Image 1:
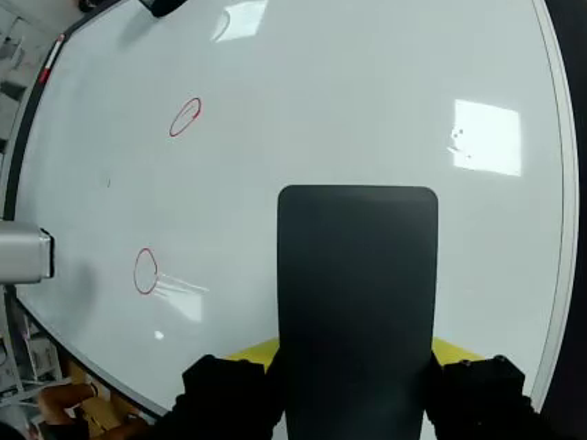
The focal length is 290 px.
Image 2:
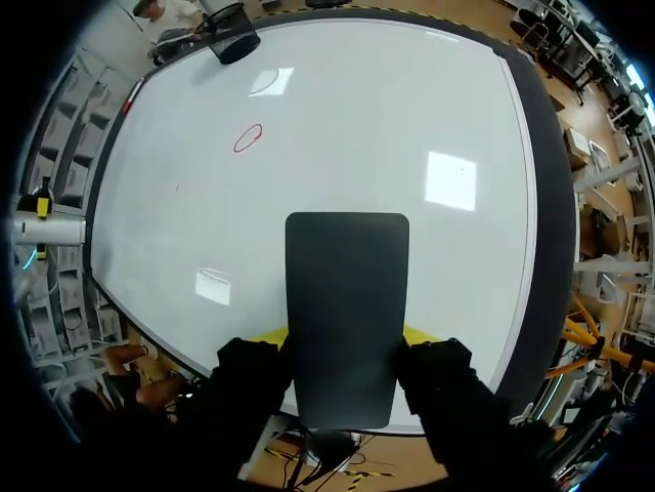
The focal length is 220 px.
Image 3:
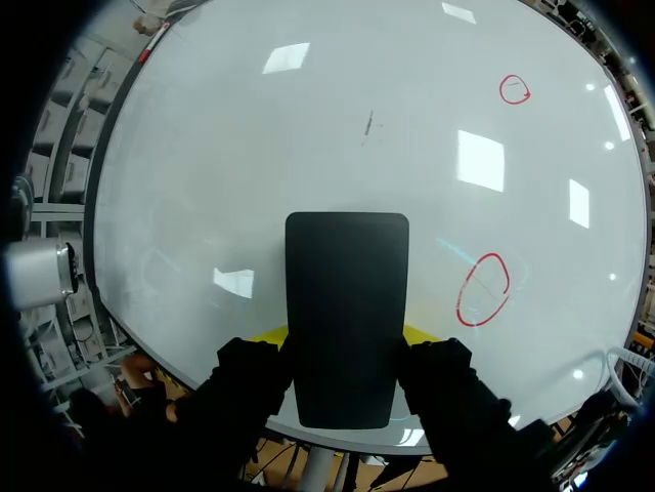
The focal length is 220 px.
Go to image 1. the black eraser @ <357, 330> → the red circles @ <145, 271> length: 0.24 m
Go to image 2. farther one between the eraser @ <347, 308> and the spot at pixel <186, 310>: the spot at pixel <186, 310>
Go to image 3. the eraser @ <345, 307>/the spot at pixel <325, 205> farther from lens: the spot at pixel <325, 205>
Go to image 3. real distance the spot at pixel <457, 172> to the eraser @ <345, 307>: 0.09 m
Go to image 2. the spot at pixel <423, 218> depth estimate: 0.19 m
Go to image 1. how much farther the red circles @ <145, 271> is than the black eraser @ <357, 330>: 0.17 m
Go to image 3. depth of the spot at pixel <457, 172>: 0.10 m
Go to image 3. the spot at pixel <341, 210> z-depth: 0.11 m
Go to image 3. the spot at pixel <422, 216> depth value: 0.11 m
